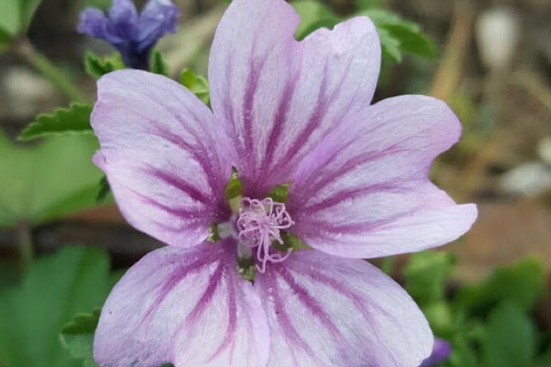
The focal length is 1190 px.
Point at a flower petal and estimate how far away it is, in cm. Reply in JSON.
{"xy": [284, 85], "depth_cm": 11.8}
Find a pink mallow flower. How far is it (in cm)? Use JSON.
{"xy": [321, 209], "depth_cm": 12.2}
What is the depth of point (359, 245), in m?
0.116
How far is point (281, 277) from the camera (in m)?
0.121
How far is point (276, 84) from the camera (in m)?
0.117
